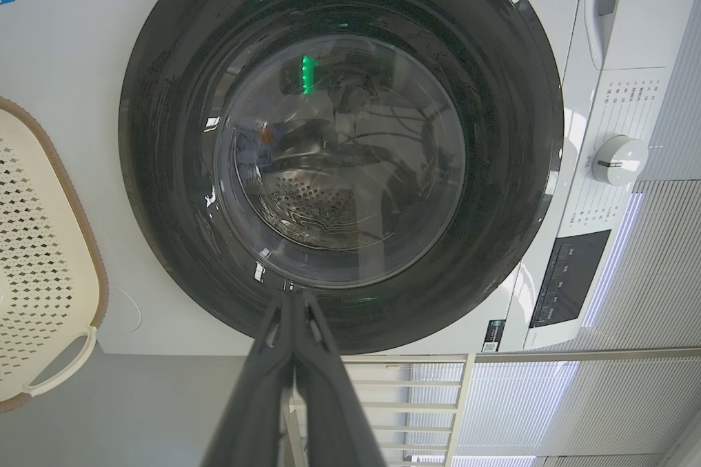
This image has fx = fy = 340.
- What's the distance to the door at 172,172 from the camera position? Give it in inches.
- Roughly 14 inches from the viewpoint.
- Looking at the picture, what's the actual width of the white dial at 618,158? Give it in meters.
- Somewhere near 0.05 meters.
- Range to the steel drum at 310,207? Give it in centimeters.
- That's 42 centimeters.
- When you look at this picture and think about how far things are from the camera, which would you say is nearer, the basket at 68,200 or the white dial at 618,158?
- The nearer one is the white dial.
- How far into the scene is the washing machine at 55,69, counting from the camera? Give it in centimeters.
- Close to 35 centimeters.
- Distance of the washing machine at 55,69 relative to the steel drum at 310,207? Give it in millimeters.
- approx 315 millimeters
